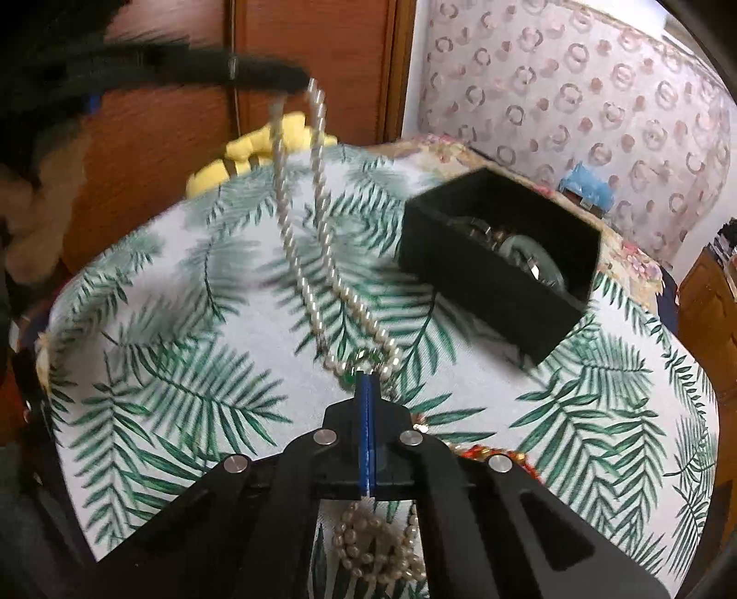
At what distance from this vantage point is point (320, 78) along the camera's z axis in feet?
2.523

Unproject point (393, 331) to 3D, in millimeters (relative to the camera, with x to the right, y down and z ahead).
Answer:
(17, 13, 177)

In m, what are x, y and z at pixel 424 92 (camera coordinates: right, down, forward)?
(0.452, -1.710, 1.701)

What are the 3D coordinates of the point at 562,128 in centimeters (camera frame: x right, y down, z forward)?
(126.7, -118.2, 121.9)

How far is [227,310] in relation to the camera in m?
0.182

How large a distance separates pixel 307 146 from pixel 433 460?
0.701 m

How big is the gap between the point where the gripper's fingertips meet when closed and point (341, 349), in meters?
0.044

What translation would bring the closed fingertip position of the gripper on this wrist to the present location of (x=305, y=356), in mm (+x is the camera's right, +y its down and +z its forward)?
(-37, -10, 34)

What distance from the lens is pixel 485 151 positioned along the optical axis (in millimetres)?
1717

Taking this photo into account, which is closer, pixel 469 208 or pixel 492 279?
pixel 492 279

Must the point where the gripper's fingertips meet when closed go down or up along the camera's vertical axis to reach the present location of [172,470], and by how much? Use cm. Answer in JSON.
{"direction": "down", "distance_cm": 5.2}

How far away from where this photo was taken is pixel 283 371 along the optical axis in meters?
0.157

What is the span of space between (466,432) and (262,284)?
16.7 cm

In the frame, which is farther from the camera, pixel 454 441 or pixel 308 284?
pixel 308 284

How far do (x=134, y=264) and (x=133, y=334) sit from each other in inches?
3.84

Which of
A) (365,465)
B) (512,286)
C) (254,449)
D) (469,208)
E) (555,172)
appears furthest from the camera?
(555,172)

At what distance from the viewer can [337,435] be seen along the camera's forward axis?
0.260ft

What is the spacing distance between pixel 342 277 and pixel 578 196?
187.0 centimetres

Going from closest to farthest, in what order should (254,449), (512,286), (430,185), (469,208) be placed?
(254,449)
(512,286)
(469,208)
(430,185)

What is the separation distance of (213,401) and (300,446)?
0.321 ft

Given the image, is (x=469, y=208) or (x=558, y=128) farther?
(x=558, y=128)

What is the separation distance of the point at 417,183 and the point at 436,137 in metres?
1.225

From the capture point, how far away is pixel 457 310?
0.622 ft

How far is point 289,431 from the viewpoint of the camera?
13.4cm

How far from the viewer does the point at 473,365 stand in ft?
0.534

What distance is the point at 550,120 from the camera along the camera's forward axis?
124.3cm

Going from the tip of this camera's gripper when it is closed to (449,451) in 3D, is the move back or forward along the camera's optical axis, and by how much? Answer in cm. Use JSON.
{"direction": "back", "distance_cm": 5.9}
